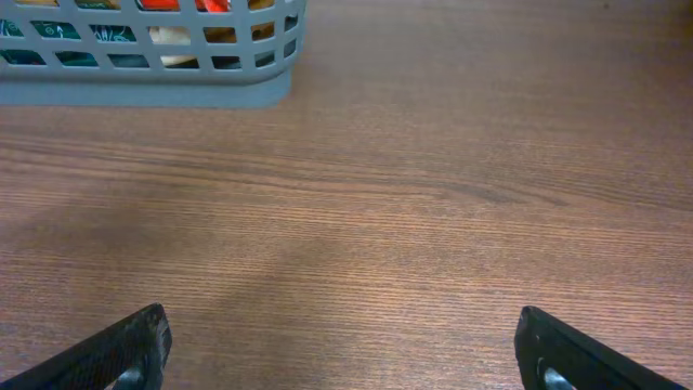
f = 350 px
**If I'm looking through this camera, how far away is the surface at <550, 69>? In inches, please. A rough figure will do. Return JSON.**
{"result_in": 15}

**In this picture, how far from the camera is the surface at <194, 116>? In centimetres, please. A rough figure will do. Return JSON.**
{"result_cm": 30}

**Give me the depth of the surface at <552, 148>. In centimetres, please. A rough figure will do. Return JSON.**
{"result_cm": 31}

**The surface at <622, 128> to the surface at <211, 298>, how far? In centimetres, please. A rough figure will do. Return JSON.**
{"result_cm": 39}

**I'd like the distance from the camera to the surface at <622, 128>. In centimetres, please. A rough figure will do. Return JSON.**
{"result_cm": 33}

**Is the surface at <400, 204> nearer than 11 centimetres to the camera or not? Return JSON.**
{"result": false}

